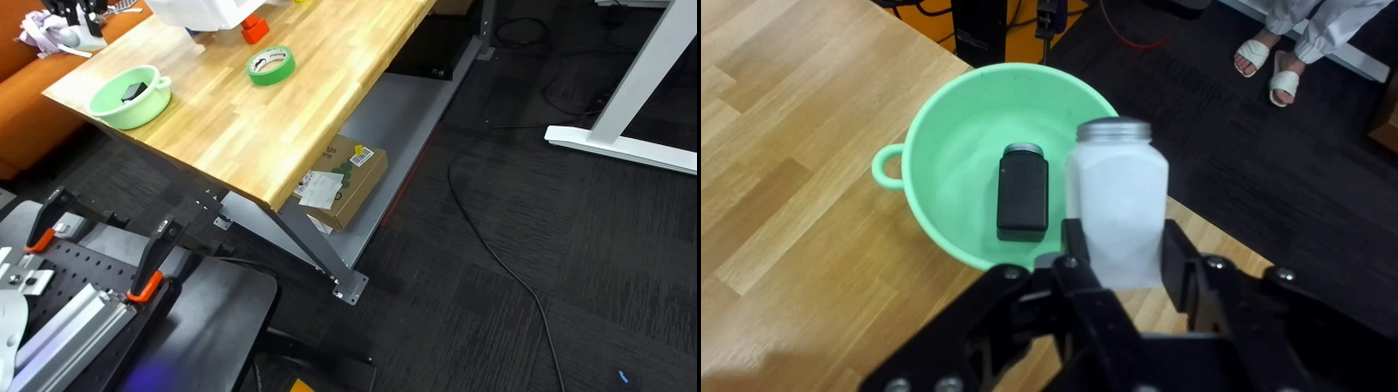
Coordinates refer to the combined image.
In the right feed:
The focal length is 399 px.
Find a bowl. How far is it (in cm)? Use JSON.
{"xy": [946, 163], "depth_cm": 31.3}
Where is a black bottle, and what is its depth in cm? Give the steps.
Pixel: (1022, 191)
Endpoints: (997, 192), (1048, 193)
Size in the image = sqrt((1048 - 997)^2 + (193 - 192)^2) = 51 px
Physical size: about 3.5 cm
Depth = focal length * physical size / size in the image = 399 * 3.5 / 51 = 27.4 cm
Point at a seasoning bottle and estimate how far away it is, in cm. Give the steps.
Pixel: (1119, 185)
Endpoints: (1117, 117), (1117, 290)
Size in the image = 290 - 117 = 173 px
Physical size: about 7.0 cm
Depth = focal length * physical size / size in the image = 399 * 7.0 / 173 = 16.1 cm
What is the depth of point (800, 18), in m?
0.355
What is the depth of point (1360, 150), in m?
1.358
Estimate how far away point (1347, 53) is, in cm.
147.5
